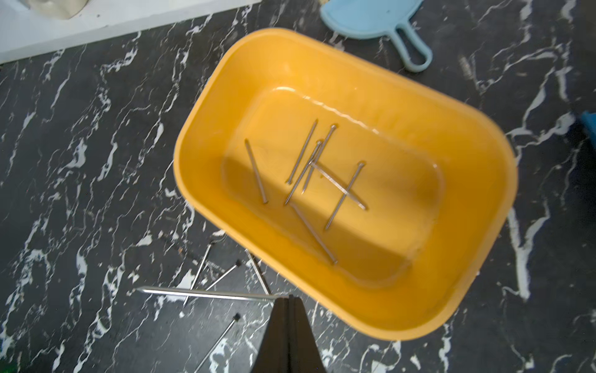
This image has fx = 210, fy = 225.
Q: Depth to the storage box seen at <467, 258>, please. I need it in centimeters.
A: 13.9
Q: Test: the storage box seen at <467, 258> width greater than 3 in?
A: Yes
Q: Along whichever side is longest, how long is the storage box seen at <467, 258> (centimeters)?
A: 24.7
